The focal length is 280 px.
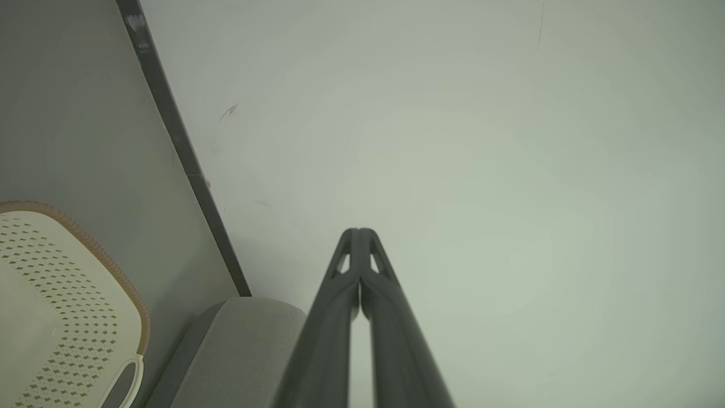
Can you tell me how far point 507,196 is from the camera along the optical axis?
49.8 cm

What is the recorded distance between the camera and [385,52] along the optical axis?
0.44 metres

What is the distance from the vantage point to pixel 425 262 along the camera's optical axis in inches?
23.22

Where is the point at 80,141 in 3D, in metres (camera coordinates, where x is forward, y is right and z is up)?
(0.396, -0.416, 0.094)

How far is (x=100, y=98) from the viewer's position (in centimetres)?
42.8

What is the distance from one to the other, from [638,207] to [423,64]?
0.46 m

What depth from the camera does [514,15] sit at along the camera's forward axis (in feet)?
1.28

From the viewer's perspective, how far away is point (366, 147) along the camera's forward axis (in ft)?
1.67

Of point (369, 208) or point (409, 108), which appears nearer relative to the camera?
point (409, 108)

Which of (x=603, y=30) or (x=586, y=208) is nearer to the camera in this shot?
(x=603, y=30)

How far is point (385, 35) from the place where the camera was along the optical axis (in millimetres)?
431

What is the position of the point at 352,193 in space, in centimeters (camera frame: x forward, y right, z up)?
(55.4, -2.1, 1.9)

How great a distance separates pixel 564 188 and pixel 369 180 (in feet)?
1.12

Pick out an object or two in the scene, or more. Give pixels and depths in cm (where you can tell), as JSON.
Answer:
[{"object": "seat", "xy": [242, 336]}, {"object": "basket", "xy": [64, 273]}, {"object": "pale wall", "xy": [484, 141], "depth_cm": 46.6}]

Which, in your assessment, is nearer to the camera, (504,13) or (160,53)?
(504,13)

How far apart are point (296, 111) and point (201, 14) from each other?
8.65 inches

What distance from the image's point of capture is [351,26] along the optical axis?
435mm

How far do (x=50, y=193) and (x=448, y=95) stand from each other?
1.914 feet
